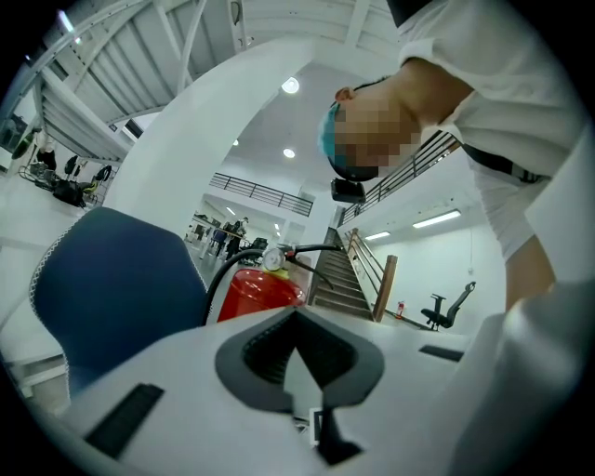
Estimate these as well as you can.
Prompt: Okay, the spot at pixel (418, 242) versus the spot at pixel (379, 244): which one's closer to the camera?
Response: the spot at pixel (418, 242)

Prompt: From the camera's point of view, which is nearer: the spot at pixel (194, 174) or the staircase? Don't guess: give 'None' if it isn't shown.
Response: the spot at pixel (194, 174)

